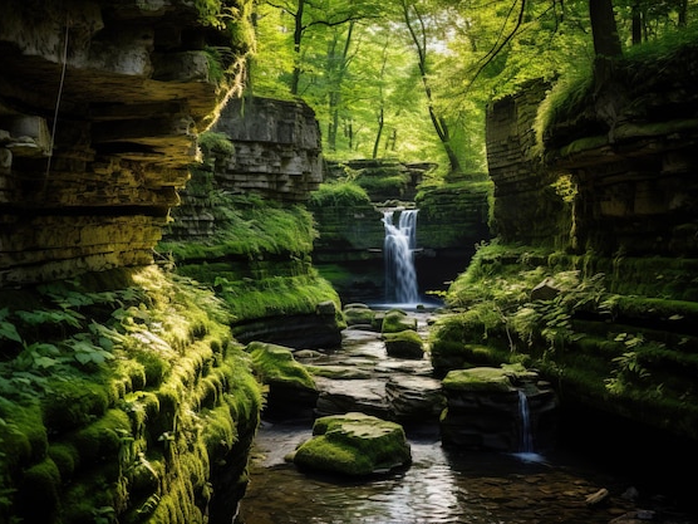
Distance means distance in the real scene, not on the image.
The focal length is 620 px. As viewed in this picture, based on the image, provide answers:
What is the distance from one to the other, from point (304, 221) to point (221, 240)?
4.54 meters

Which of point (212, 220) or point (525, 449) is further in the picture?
point (212, 220)

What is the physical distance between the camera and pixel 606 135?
32.1ft

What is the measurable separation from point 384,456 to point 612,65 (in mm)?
7159

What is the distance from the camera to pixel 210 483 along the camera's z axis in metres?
6.22

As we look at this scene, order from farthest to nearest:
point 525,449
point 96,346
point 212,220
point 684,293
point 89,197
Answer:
point 212,220
point 525,449
point 684,293
point 89,197
point 96,346

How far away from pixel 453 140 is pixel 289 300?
50.1 feet

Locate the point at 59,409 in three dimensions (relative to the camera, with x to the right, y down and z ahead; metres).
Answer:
(-1.77, 0.90, 3.80)

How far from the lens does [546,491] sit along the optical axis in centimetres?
864

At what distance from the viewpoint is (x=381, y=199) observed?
32913 mm

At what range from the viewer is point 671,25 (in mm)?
15767

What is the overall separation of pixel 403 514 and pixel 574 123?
22.5 feet

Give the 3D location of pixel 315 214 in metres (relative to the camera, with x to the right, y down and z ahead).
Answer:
(-1.49, -2.13, 27.87)

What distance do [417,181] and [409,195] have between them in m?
1.06

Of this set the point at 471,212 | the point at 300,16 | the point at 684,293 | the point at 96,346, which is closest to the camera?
the point at 96,346

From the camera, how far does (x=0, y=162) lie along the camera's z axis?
4209 mm

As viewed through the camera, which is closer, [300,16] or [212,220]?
[212,220]

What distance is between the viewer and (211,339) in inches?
310

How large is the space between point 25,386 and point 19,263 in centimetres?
169

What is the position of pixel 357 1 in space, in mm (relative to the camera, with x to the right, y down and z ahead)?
(319, -10187, 24454)

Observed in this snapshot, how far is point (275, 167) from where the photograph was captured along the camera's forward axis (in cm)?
2040

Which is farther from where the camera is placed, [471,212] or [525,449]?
[471,212]

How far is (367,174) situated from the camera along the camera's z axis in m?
33.1
